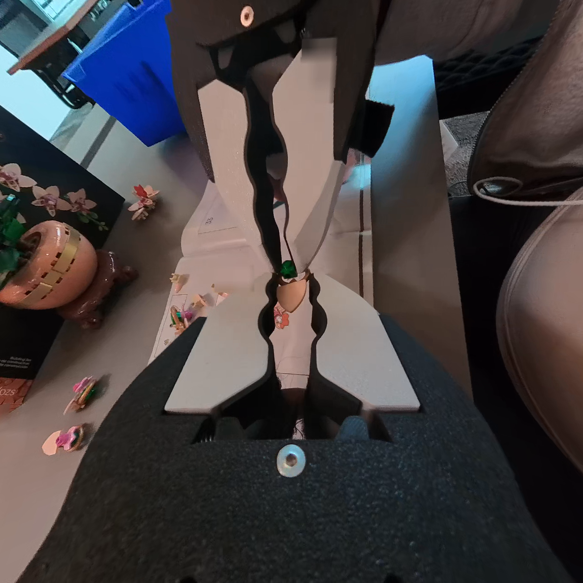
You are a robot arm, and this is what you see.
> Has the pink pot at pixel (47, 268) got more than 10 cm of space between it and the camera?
Yes.
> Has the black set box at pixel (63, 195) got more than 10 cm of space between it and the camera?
Yes.
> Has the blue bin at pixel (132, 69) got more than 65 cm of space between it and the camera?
No.
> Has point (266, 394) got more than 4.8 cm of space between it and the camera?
Yes.
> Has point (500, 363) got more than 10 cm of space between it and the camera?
Yes.
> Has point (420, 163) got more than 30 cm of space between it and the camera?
No.
